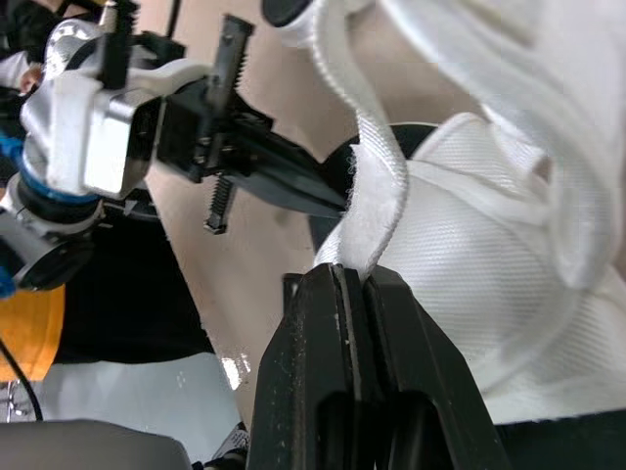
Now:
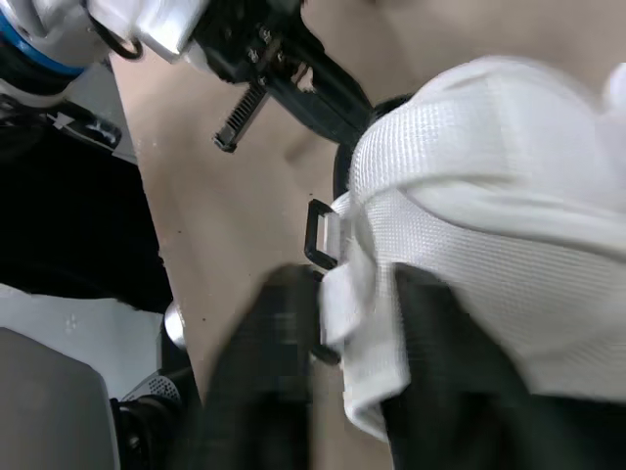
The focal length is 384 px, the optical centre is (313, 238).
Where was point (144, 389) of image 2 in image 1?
[228, 444]
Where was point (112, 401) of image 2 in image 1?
[195, 465]
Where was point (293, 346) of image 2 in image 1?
on the gripper
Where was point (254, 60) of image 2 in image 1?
[201, 162]
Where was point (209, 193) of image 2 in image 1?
[226, 265]
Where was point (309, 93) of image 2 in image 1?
[257, 175]
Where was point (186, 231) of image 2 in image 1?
[216, 303]
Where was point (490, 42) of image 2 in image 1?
[418, 65]
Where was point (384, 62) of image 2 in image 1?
[334, 110]
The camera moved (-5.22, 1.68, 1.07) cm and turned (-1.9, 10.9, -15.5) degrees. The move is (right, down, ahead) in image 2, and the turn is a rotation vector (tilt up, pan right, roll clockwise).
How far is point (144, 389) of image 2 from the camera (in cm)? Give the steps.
In image 1: (228, 444)
Lens distortion: small
Corrected for the turn = (228, 444) rotated by (1.9, -10.9, 15.5) degrees = (95, 401)
Disparity in x = 95 - 144 = -49 px
Pixels from centre = 95 - 313 = -218 px
Depth = (focal length * move right - pixels from centre * move ahead) / disparity = (384 * (-5.22) - (-218) * 1.07) / (-49) = (-2004.48 - (-233.26)) / (-49) = -1771.22 / (-49) = 36.1 cm
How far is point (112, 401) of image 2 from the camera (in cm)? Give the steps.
In image 1: (195, 465)
Lens distortion: small
Corrected for the turn = (195, 465) rotated by (1.9, -10.9, 15.5) degrees = (51, 416)
Disparity in x = 51 - 112 = -61 px
Pixels from centre = 51 - 313 = -262 px
Depth = (focal length * move right - pixels from centre * move ahead) / disparity = (384 * (-5.22) - (-262) * 1.07) / (-61) = (-2004.48 - (-280.34)) / (-61) = -1724.14 / (-61) = 28.3 cm
